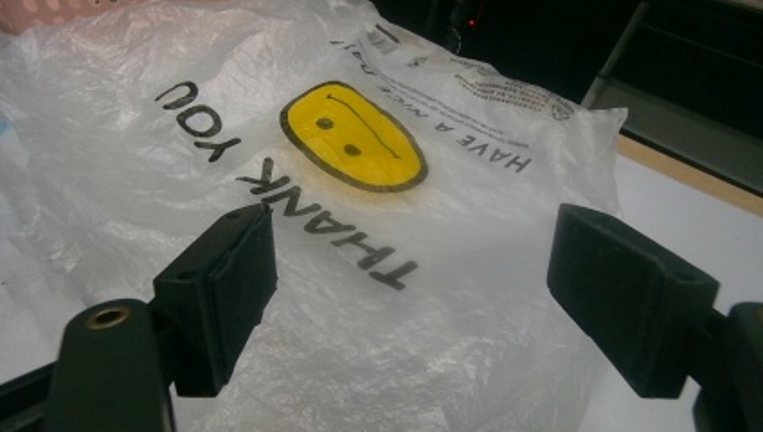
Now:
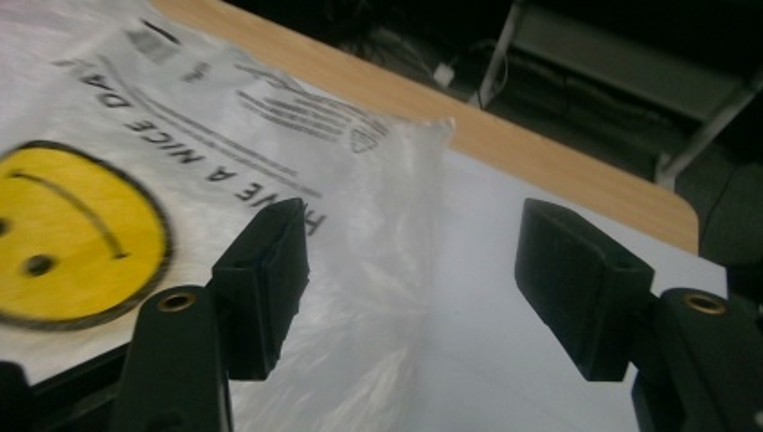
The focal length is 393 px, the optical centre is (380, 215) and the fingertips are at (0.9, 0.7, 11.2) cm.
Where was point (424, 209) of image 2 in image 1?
[604, 165]
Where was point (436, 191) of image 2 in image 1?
[608, 160]
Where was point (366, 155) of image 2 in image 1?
[562, 123]
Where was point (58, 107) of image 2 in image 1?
[340, 66]
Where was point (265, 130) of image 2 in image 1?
[475, 103]
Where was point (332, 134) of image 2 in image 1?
[536, 105]
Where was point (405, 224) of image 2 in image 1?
[592, 170]
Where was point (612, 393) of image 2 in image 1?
out of view
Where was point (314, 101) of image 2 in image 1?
[519, 85]
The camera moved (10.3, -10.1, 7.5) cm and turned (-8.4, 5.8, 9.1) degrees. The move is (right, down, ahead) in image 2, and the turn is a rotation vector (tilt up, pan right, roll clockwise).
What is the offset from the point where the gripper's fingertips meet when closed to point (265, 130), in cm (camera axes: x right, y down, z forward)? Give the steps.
Match in image 1: (475, 103)
Lens distortion: small
Corrected for the turn = (475, 103) rotated by (8.4, -5.8, -9.1) degrees = (414, 29)
Shift in x = 414 - 265 = 149 px
Pixels from centre = 414 - 380 = 34 px
Depth = (focal length · move right - pixels from centre · move ahead) / shift = (393 · 10.3 - 34 · 7.5) / 149 = (4047.9 - 255) / 149 = 3792.9 / 149 = 25.5 cm
Right of the camera = (x - centre x) · depth / focal length = (265 - 380) · 25.5 / 393 = -7.5 cm
Down from the camera = (y - centre y) · depth / focal length = (130 - 215) · 25.5 / 393 = -5.5 cm
From the fingertips = (right, down, depth) - fingertips = (-7.5, -5.5, 25.5) - (0.9, 0.7, 11.2) = (-8.4, -6.2, 14.3) cm
Would closing now pinch that exact spot? no
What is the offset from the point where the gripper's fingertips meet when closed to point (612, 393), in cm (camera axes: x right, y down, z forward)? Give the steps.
Match in image 1: out of view, so can't triangulate
Depth by eye ≈ 19.6 cm
Right of the camera ≈ 11.7 cm
Down from the camera ≈ 9.0 cm
From the fingertips = (right, down, depth) - fingertips = (11.7, 9.0, 19.6) - (0.9, 0.7, 11.2) = (10.8, 8.3, 8.4) cm
Would closing now pinch that exact spot? no
